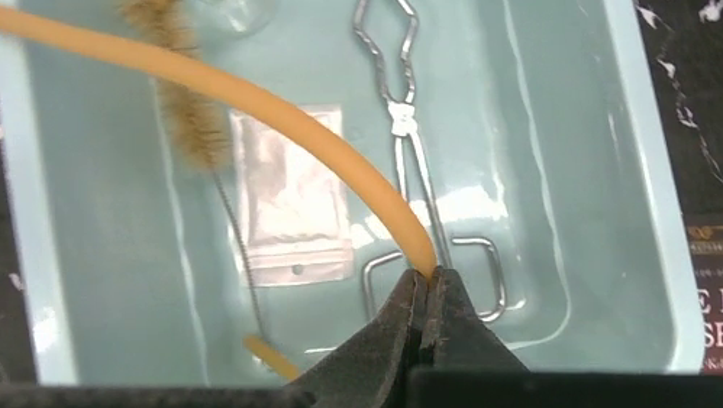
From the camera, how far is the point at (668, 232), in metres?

roughly 0.204 m

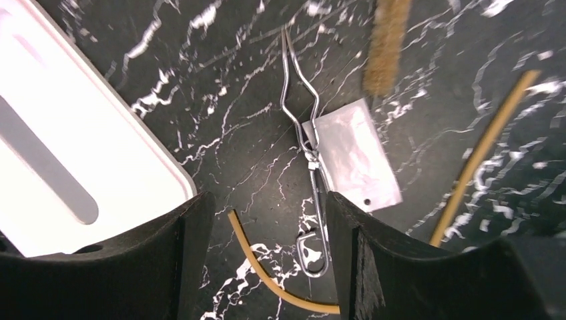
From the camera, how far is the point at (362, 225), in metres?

roughly 0.095 m

